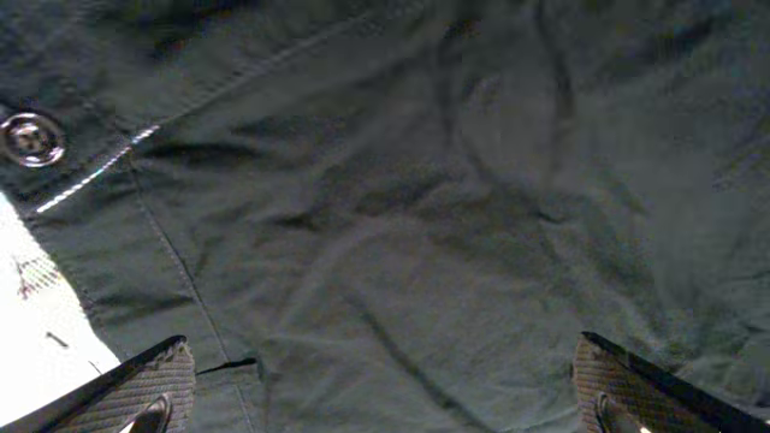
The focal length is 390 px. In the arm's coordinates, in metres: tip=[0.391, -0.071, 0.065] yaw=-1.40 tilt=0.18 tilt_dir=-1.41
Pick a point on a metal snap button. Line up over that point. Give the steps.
Metal snap button: at (30, 132)
Spot straight below the gripper: (353, 220)
Gap right in the picture ≈ -0.104 m
Gap up in the picture ≈ 0.040 m
Picture right, in the arm's axes = (cos(yaw), sin(yaw)) = (cos(-1.40), sin(-1.40)) = (0.170, -0.985)
Picture up, in the arm's axes = (-sin(yaw), cos(yaw)) = (0.985, 0.170)
Move = gap right · picture right + gap up · picture up = -0.104 · (0.170, -0.985) + 0.040 · (0.985, 0.170) = (0.022, 0.109) m
New position = tip + move = (0.391, -0.071) + (0.022, 0.109) = (0.413, 0.038) m
Length of the move = √(0.022² + 0.109²) = 0.111 m
Already lined up (within 0.02 m)? 0.111 ≥ 0.02, so no
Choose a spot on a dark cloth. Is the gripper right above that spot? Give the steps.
Dark cloth: at (442, 182)
Spot straight below the gripper: (353, 220)
Gap right in the picture ≈ 0.037 m
Gap up in the picture ≈ 0.015 m
Picture right, in the arm's axes = (cos(yaw), sin(yaw)) = (cos(-1.40), sin(-1.40)) = (0.170, -0.985)
Picture up, in the arm's axes = (-sin(yaw), cos(yaw)) = (0.985, 0.170)
Move = gap right · picture right + gap up · picture up = 0.037 · (0.170, -0.985) + 0.015 · (0.985, 0.170) = (0.021, -0.034) m
New position = tip + move = (0.391, -0.071) + (0.021, -0.034) = (0.412, -0.105) m
Length of the move = √(0.021² + (-0.034)²) = 0.040 m
Lined up (within 0.02 m)? 0.040 ≥ 0.02, so no
